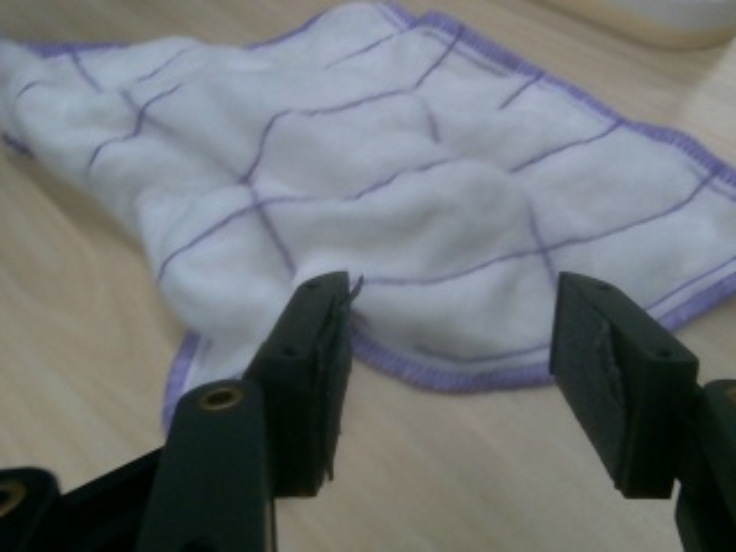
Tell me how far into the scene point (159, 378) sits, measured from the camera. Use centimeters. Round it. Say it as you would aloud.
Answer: Eighteen centimetres.
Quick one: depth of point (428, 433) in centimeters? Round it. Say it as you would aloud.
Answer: Sixteen centimetres.
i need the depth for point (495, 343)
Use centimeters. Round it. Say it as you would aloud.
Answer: Sixteen centimetres.
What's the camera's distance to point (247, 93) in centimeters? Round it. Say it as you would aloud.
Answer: Twenty-one centimetres.
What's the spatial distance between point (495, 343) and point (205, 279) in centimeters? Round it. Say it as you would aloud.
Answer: Ten centimetres.
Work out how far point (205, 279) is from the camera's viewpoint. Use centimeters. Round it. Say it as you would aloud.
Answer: Seventeen centimetres.
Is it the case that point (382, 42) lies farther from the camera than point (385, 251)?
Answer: Yes.
